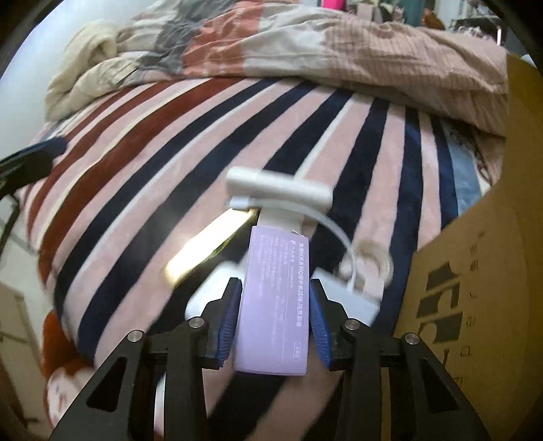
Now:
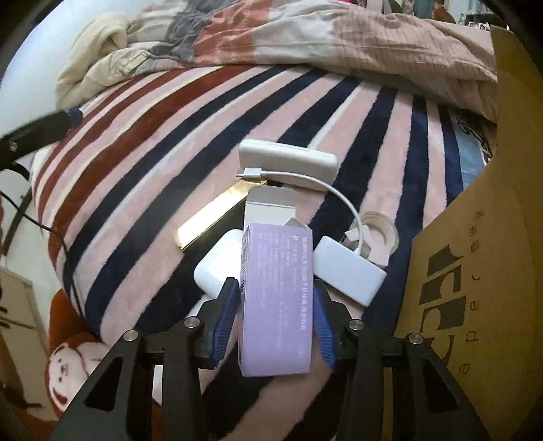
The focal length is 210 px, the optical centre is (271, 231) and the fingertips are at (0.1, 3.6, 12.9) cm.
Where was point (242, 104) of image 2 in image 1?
[230, 122]
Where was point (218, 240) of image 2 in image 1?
[209, 273]
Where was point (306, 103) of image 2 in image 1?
[297, 119]
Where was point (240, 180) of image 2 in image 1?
[228, 209]
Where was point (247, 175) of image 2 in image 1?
[236, 204]
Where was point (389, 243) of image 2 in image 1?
[383, 273]
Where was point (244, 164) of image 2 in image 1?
[232, 193]
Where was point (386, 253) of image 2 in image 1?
[380, 285]
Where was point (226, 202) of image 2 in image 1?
[215, 235]
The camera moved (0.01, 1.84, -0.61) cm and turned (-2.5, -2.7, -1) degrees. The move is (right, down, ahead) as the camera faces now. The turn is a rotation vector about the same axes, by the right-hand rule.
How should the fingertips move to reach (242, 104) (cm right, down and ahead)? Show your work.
In image 1: (230, 122)
Lens distortion: too large to triangulate
Estimated depth ≈ 24.6 cm
Right of the camera ≈ -4.0 cm
Down from the camera ≈ -17.3 cm
From the fingertips = (right, down, depth) - fingertips = (-4.0, -17.3, 24.6) - (0.1, 3.6, 12.9) = (-4.1, -20.9, 11.7) cm
Between the fingers? no
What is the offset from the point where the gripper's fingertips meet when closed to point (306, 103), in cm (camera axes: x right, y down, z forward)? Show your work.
In image 1: (297, 119)
Lens distortion: too large to triangulate
Estimated depth ≈ 24.7 cm
Right of the camera ≈ 4.8 cm
Down from the camera ≈ -17.7 cm
From the fingertips = (right, down, depth) - fingertips = (4.8, -17.7, 24.7) - (0.1, 3.6, 12.9) = (4.7, -21.3, 11.8) cm
Between the fingers? no
